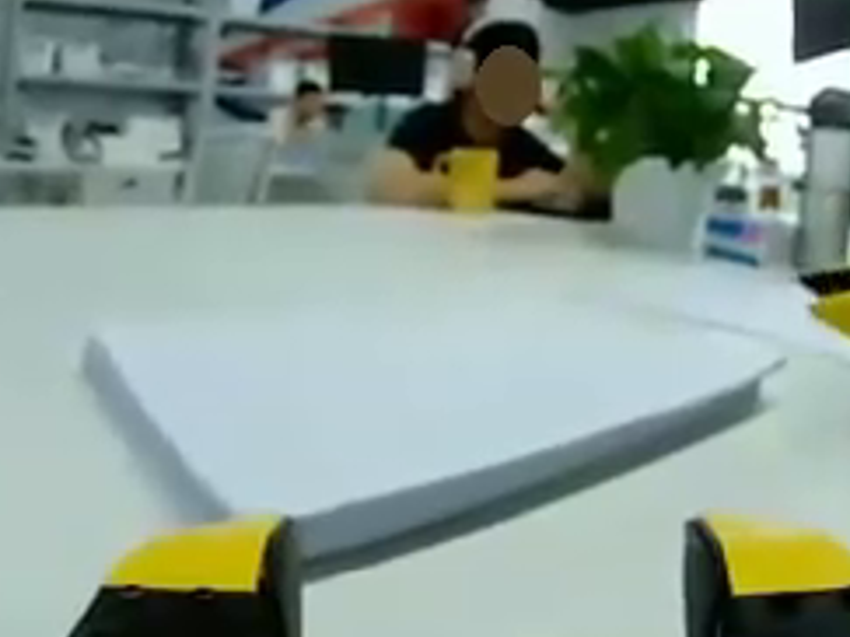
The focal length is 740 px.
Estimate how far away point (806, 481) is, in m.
0.267
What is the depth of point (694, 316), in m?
0.583
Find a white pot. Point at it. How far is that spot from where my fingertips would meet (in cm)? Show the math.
Where the fingertips would meet: pixel (468, 501), depth ~ 12.4 cm
White pot: pixel (662, 201), depth ~ 100.1 cm
Ahead = object depth - fingertip depth = 100.1 - 12.4 = 87.7 cm
Right of the fingertips ~ 25.1 cm
Down from the fingertips ~ -7.1 cm
Total distance = sqrt(ahead**2 + right**2 + down**2) = sqrt(87.7**2 + 25.1**2 + (-7.1)**2) = 91.5 cm
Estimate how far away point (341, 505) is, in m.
0.202
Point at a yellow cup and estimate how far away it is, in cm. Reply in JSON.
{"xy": [473, 166], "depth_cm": 140.8}
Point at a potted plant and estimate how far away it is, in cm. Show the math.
Pixel: (652, 110)
Edges: (625, 36), (709, 197)
Apparent span = sqrt((709 - 625)**2 + (197 - 36)**2) = 182 px
True span ~ 24.9 cm
Depth = focal length * true span / apparent span = 740 * 24.9 / 182 = 101.2 cm
